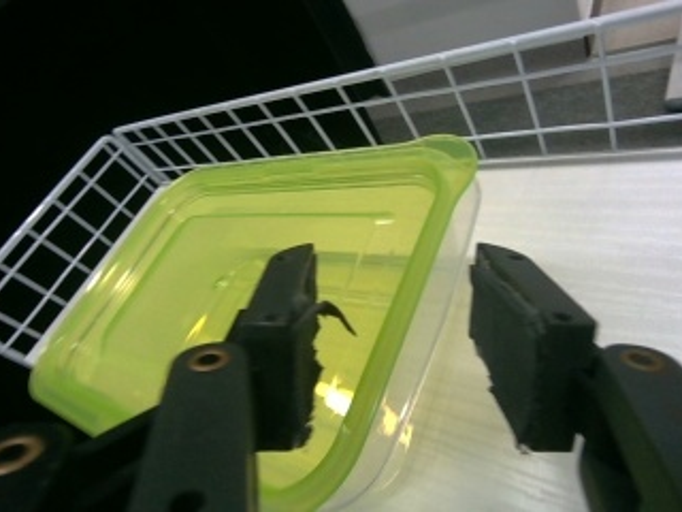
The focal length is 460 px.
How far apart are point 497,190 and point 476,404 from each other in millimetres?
86

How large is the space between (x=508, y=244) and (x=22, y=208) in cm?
112.3

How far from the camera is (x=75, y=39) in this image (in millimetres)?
1034

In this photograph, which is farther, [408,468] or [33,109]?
[33,109]

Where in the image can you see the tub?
(224, 278)

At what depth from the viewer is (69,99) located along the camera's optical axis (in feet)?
3.414

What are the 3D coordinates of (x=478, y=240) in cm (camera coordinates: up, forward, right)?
(0.6, 17.1, 5.1)

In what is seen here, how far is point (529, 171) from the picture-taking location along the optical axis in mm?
178

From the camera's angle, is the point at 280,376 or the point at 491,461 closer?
the point at 280,376

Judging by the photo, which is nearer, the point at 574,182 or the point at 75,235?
the point at 574,182

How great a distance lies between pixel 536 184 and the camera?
0.567 ft

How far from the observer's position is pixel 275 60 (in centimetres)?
131.0

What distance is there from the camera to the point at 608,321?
0.130 meters

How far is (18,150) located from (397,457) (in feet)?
3.706

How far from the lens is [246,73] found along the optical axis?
1.351 m

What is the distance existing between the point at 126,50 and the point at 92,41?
0.076 metres

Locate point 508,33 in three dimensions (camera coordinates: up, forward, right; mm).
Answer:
(759, 1552, 571)

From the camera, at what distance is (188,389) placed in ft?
0.219
